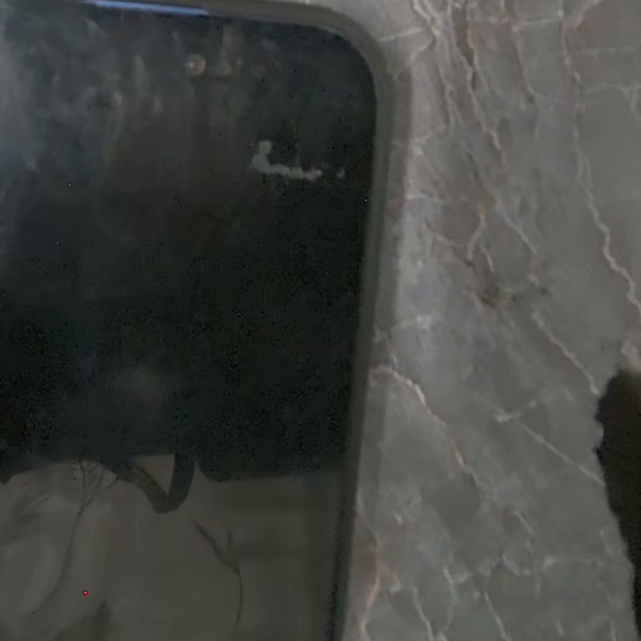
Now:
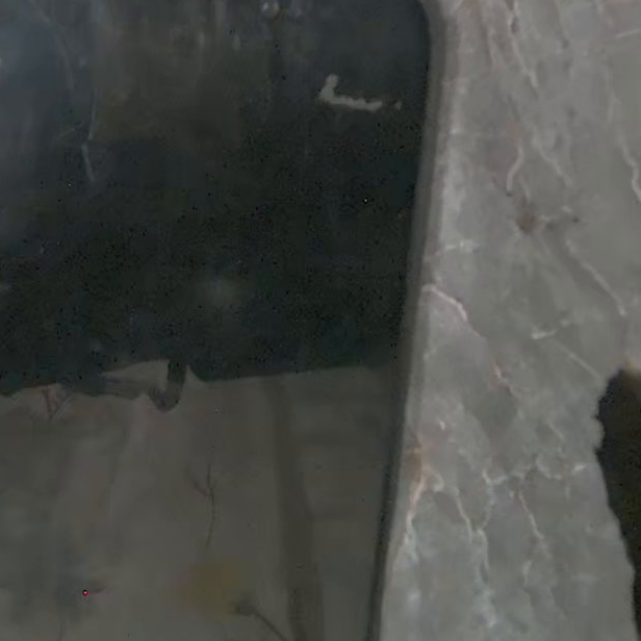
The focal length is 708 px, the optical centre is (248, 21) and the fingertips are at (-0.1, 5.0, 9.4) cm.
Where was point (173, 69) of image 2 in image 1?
[86, 134]
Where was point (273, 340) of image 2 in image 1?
[202, 438]
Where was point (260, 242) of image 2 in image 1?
[187, 328]
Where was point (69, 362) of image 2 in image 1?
out of view
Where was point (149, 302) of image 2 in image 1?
[61, 394]
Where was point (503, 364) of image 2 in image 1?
[464, 450]
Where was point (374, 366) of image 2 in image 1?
[315, 469]
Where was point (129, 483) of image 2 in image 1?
[40, 600]
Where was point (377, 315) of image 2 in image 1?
[318, 410]
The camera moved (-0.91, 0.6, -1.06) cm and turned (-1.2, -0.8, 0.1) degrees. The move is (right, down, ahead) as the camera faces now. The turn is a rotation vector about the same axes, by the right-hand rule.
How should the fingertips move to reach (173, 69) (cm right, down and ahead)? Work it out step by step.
Match in image 1: (86, 134)
Lens distortion: small
With the camera's turn undone = (86, 134) rotated by (1.2, 0.8, -0.1) degrees = (97, 119)
Parallax in x = 97 − 173 = -76 px
Pixels from centre = 97 − 248 = -151 px
Depth = (focal length × move right − pixels from centre × move ahead) / parallax = (708 × (-0.91) − (-151) × (-1.06)) / (-76) = (-644.28 − 160.06) / (-76) = -804.34 / (-76) = 10.6 cm
Right of the camera = (x − centre x) × depth / focal length = (173 − 248) × 10.6 / 708 = -1.1 cm
Down from the camera = (y − centre y) × depth / focal length = (69 − 21) × 10.6 / 708 = 0.7 cm
From the fingertips = (right, down, depth) − fingertips = (-1.1, 0.7, 10.6) − (-0.1, 5.0, 9.4) = (-1.0, -4.3, 1.2) cm
Would closing now pinch that exact spot? no
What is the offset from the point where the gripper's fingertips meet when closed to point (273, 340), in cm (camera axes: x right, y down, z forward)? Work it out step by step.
Match in image 1: (202, 438)
Lens distortion: small
With the camera's turn undone = (202, 438) rotated by (1.2, 0.8, -0.1) degrees = (213, 418)
Parallax in y = 418 − 340 = 78 px
Pixels from centre = 418 − 21 = 397 px
Depth = (focal length × move down − pixels from centre × move ahead) / parallax = (708 × 0.6 − 397 × (-1.06)) / 78 = (424.8 − (-420.82)) / 78 = 845.62 / 78 = 10.8 cm
Right of the camera ≈ 0.4 cm
Down from the camera ≈ 4.6 cm
From the fingertips = (right, down, depth) − fingertips = (0.4, 4.6, 10.8) − (-0.1, 5.0, 9.4) = (0.5, -0.4, 1.4) cm
Would closing now pinch that exact spot? maybe
